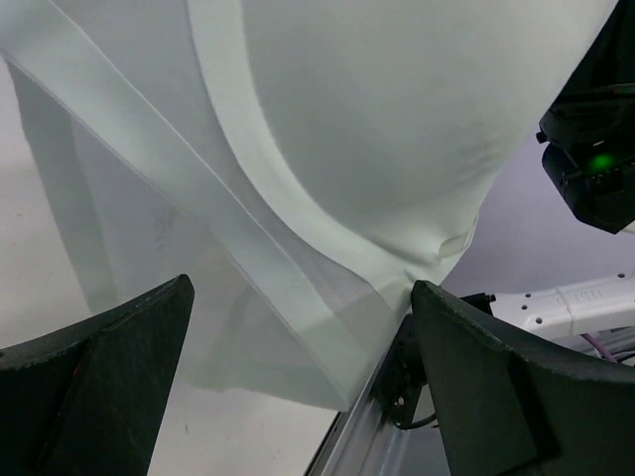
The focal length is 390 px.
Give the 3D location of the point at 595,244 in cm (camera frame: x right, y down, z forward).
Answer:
(48.0, 0.7, 65.9)

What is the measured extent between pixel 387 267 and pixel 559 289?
0.415 m

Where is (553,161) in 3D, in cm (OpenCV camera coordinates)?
(19.7, -6.6, 32.0)

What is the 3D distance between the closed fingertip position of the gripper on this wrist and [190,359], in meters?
0.227

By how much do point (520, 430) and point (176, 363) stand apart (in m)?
0.107

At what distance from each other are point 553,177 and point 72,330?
358mm

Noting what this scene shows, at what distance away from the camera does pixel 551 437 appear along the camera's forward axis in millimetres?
62

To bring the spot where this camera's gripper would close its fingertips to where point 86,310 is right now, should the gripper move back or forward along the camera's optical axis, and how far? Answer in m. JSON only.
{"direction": "forward", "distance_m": 0.145}

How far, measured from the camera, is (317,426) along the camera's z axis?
399mm

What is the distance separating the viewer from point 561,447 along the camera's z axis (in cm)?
6.2

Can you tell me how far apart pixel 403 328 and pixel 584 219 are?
13.29 inches

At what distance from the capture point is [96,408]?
87 millimetres

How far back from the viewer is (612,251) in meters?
0.651

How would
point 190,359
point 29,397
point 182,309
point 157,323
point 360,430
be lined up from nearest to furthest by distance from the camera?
point 29,397 → point 157,323 → point 182,309 → point 190,359 → point 360,430

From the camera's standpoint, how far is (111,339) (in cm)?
9.2

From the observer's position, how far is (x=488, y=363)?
84 millimetres

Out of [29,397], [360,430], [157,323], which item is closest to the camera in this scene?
[29,397]

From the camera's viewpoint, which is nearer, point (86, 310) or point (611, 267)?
point (86, 310)

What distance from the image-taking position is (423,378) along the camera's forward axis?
21.02 inches

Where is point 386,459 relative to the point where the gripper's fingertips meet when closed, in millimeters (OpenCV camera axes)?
(88, 236, 297)

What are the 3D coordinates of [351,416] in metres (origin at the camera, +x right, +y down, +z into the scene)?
(0.041, 0.201, 0.443)

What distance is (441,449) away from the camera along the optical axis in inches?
20.80

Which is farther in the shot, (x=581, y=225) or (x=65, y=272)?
(x=581, y=225)

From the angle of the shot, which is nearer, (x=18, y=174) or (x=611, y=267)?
(x=18, y=174)

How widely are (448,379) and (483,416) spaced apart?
23mm

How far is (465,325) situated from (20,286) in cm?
30.3

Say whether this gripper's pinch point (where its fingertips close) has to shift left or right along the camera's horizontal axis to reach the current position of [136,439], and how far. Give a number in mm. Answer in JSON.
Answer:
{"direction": "left", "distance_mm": 43}
